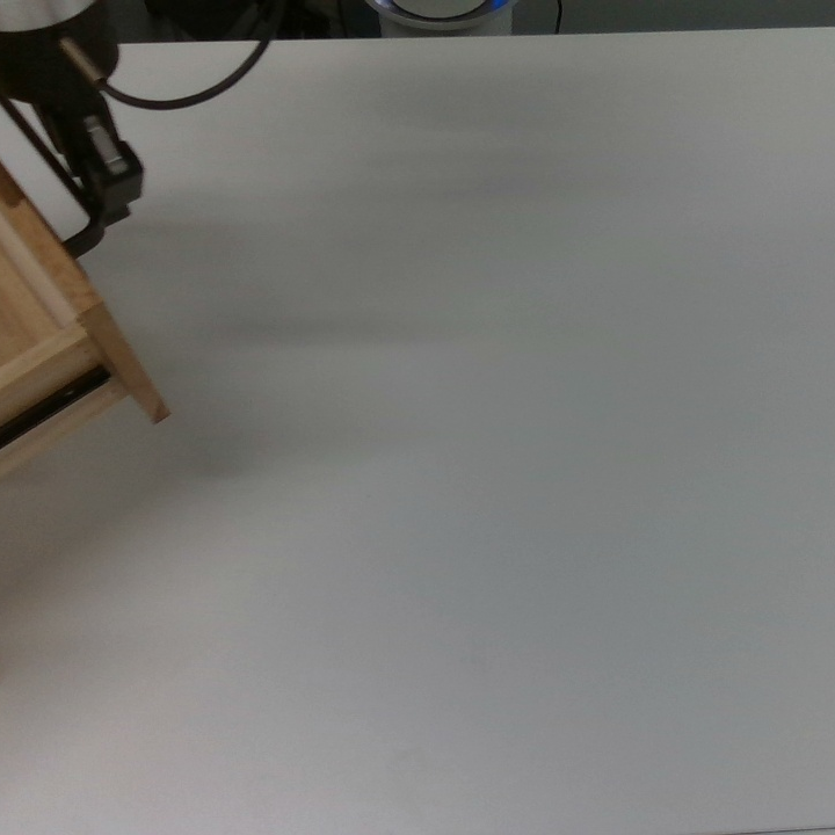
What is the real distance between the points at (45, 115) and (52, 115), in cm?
0.4
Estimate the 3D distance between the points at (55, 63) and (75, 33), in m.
0.02
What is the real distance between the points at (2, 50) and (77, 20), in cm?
4.2
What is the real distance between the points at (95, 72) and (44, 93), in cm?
3.0
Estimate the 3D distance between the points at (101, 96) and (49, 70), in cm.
5.8
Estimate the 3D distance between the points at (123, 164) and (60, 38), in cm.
7.7
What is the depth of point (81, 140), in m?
0.61
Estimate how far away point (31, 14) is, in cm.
53.0
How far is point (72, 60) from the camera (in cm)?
56.9
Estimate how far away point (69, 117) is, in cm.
59.6
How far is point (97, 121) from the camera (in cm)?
60.7
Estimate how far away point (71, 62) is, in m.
0.57
